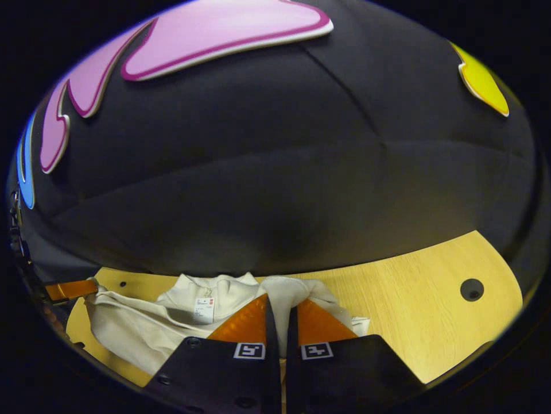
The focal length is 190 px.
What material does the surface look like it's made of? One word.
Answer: Wood
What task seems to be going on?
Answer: Gripping a piece of fabric
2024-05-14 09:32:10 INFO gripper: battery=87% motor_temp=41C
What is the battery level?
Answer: The battery level is 87%.
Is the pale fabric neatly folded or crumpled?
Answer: Crumpled
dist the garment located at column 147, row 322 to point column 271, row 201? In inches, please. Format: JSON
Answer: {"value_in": 10.7}
